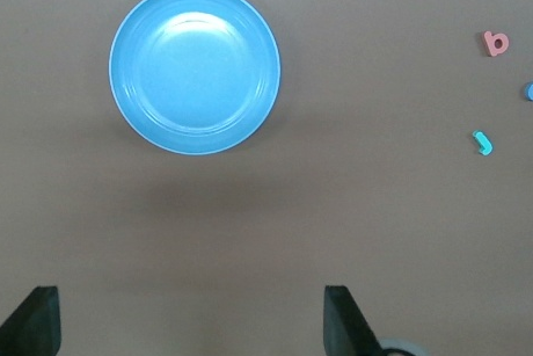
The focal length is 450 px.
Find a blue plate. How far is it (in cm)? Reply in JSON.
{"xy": [195, 70], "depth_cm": 53.7}
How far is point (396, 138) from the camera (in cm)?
56.6
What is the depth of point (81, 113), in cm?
55.2
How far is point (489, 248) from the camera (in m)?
0.601
